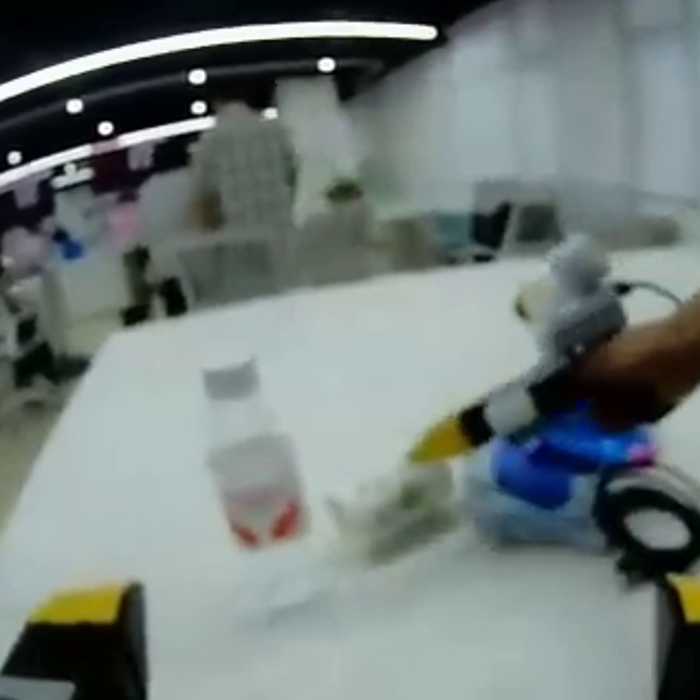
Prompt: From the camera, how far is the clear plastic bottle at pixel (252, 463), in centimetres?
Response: approximately 24.9cm

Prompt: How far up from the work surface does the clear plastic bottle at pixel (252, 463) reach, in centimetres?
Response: approximately 16.7cm

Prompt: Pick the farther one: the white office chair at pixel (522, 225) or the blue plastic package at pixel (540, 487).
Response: the white office chair

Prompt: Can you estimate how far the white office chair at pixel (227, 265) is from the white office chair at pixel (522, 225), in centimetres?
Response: approximately 162.7cm

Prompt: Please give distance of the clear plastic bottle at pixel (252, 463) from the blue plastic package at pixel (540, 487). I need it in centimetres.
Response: approximately 24.7cm

